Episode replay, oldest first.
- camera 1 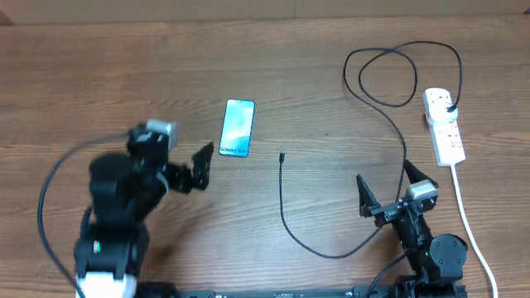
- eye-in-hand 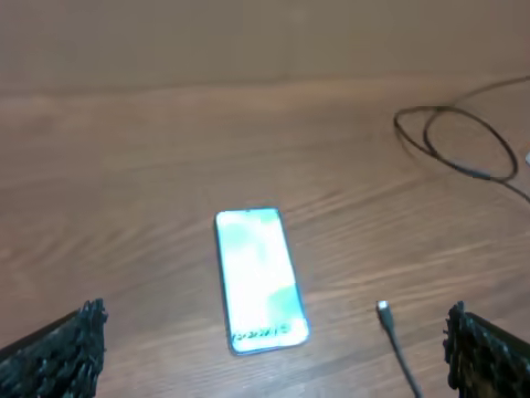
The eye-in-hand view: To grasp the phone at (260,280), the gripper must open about 7.6 centimetres.
